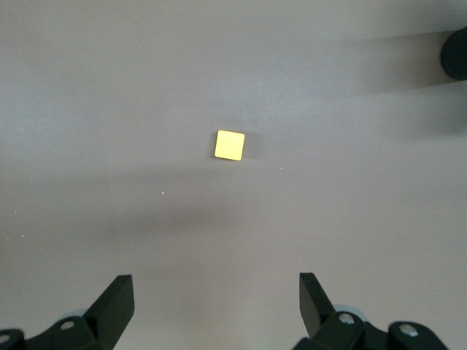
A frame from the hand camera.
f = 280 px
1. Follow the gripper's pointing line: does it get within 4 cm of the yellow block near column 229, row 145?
no
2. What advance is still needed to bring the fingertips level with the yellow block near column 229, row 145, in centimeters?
Looks like 37.1 cm.
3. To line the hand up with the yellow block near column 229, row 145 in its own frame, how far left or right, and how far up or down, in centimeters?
Shift 0.4 cm to the right and 7.4 cm up.
